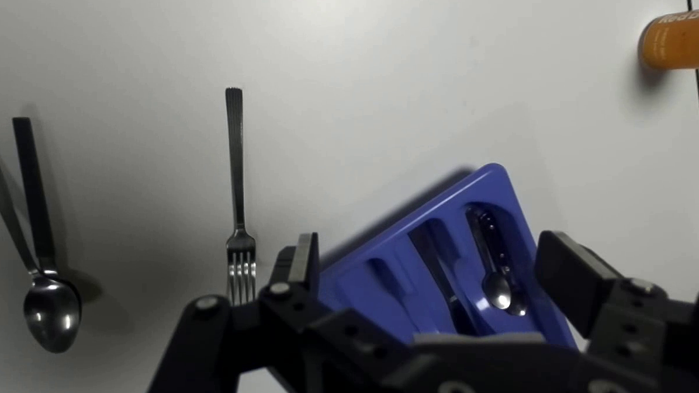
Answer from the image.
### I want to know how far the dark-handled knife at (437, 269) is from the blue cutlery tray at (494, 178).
about 12.2cm

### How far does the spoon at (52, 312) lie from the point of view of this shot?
about 32.8cm

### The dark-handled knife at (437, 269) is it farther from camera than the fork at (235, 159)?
yes

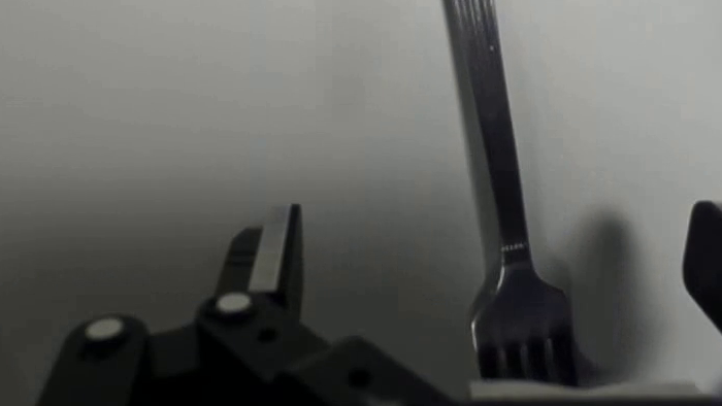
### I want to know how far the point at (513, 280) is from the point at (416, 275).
about 2.5cm

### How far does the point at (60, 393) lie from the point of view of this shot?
about 9.5cm

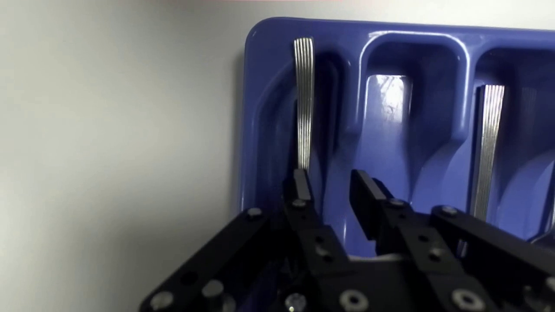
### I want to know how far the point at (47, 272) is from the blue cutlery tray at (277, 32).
about 27.5cm

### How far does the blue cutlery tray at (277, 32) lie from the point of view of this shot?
about 19.4cm

